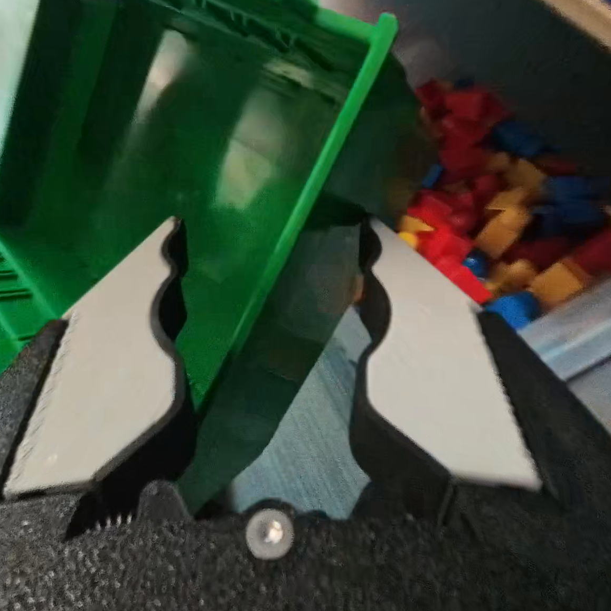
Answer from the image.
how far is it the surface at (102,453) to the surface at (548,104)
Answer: 0.225 m
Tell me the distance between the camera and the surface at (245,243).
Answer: 0.215 m
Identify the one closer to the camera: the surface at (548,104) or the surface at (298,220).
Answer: the surface at (298,220)
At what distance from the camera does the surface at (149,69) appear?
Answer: 0.239 m
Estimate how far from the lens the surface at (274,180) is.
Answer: 0.205 m
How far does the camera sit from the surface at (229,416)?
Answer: 0.147 m
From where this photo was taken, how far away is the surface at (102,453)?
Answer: 0.065 m
